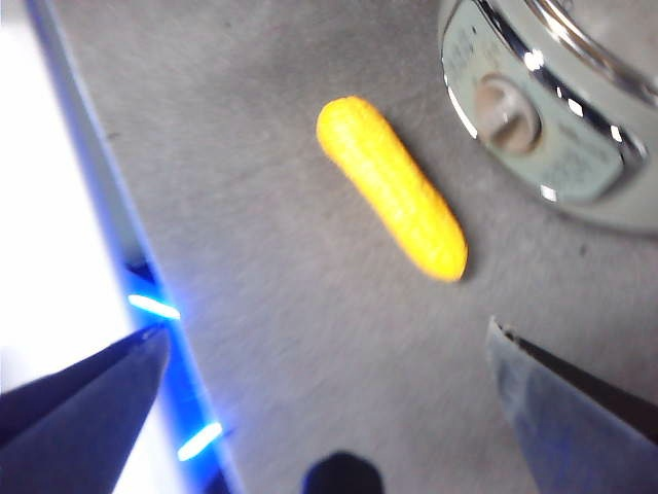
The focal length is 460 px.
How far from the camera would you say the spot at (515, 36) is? The spot at (515, 36) sits about 7.7 inches away.
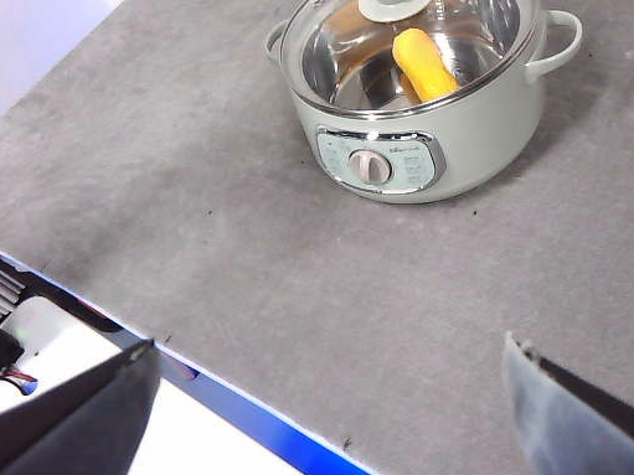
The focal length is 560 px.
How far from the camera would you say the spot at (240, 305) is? The spot at (240, 305) sits about 21.9 inches away.
